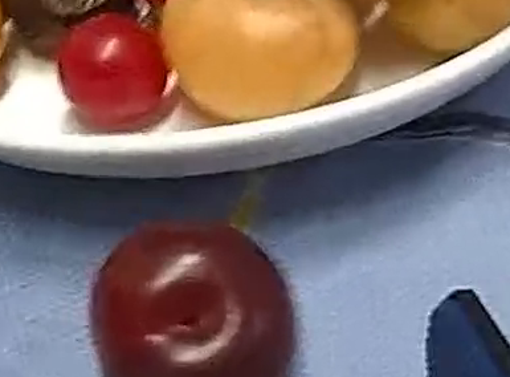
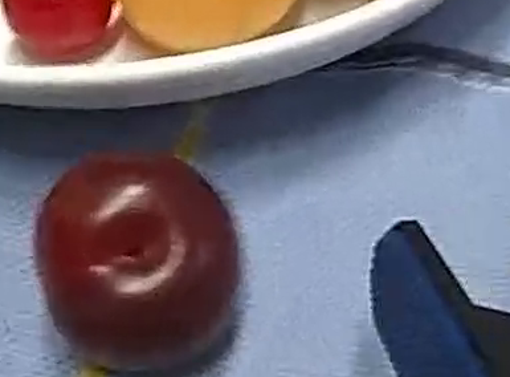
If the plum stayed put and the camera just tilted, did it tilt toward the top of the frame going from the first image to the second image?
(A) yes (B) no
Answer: (B) no
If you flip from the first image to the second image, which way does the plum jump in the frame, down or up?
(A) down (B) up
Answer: (B) up
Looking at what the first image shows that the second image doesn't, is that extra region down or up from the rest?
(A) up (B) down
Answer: (A) up
